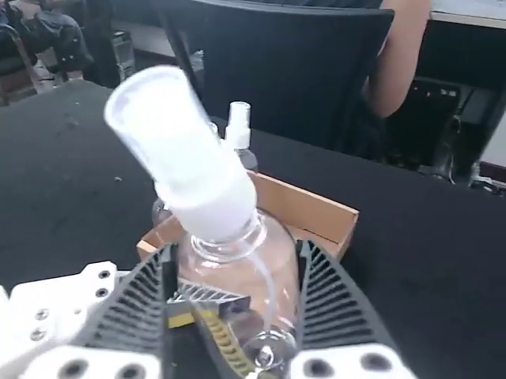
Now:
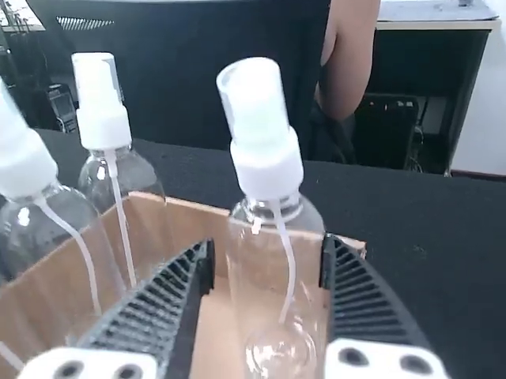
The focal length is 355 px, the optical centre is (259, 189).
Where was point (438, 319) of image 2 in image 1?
[394, 241]
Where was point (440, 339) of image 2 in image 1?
[392, 251]
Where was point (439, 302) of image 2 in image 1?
[397, 233]
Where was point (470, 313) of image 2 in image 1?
[413, 241]
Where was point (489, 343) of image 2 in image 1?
[419, 256]
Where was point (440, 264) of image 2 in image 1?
[405, 213]
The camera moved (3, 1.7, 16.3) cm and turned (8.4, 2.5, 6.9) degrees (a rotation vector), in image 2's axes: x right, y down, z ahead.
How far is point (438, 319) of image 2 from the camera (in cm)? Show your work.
Match in image 1: (394, 241)
Lens distortion: small
With the camera's turn undone = (394, 241) rotated by (-8.4, -2.5, -6.9) degrees = (389, 278)
Shift in x = 389 − 438 = -49 px
Pixels from centre = 389 − 259 = 130 px
Depth = (focal length × move right − pixels from centre × move ahead) / shift = (355 × 3 − 130 × 16.3) / (-49) = (1065 − 2119) / (-49) = -1054 / (-49) = 21.5 cm
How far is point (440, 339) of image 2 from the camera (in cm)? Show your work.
Match in image 1: (392, 251)
Lens distortion: small
With the camera's turn undone = (392, 251) rotated by (-8.4, -2.5, -6.9) degrees = (388, 289)
Shift in x = 388 − 440 = -52 px
Pixels from centre = 388 − 259 = 129 px
Depth = (focal length × move right − pixels from centre × move ahead) / shift = (355 × 3 − 129 × 16.3) / (-52) = (1065 − 2102.7) / (-52) = -1037.7 / (-52) = 20.0 cm
